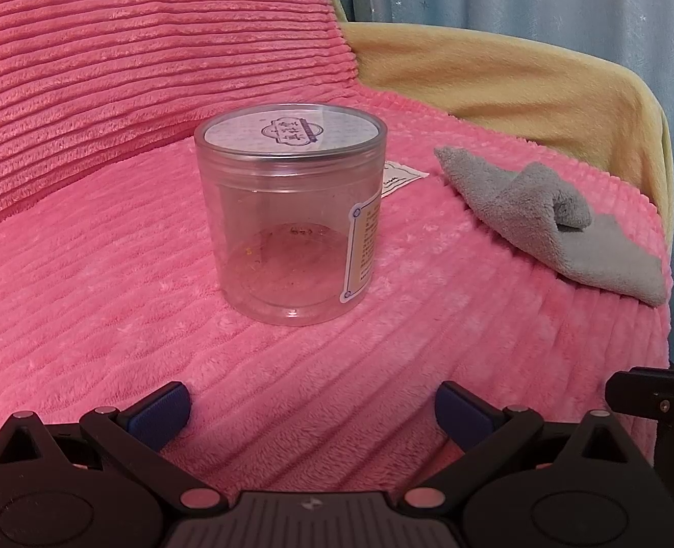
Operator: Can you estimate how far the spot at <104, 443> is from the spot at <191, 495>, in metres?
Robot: Roughly 0.029 m in a straight line.
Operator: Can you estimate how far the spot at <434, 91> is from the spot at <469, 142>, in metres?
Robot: Roughly 0.217 m in a straight line.
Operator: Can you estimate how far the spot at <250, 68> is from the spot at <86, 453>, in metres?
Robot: Roughly 0.535 m in a straight line.
